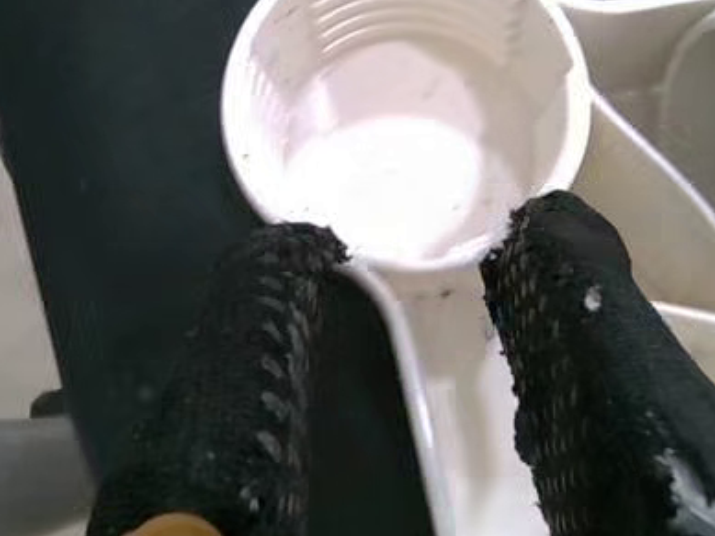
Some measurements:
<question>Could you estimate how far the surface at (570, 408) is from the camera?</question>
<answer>69 millimetres</answer>
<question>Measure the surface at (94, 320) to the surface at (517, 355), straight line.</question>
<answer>120 millimetres</answer>
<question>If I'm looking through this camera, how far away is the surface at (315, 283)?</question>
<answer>89 millimetres</answer>
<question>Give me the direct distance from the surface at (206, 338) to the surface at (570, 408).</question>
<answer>35 millimetres</answer>
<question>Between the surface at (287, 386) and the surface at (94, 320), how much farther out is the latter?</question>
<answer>106 millimetres</answer>
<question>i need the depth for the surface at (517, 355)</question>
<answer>85 millimetres</answer>
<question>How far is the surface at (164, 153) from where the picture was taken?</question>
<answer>178 millimetres</answer>
